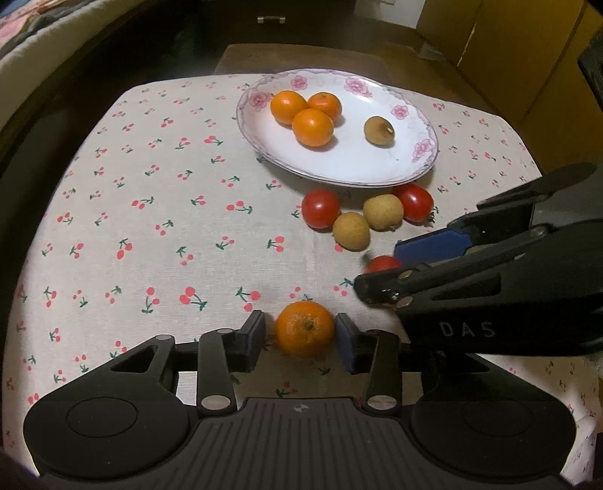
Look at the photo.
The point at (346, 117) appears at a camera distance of 26.8 cm.
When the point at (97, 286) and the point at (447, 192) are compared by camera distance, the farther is the point at (447, 192).
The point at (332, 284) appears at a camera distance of 18.8 cm.
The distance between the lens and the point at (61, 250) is 16.9 cm.
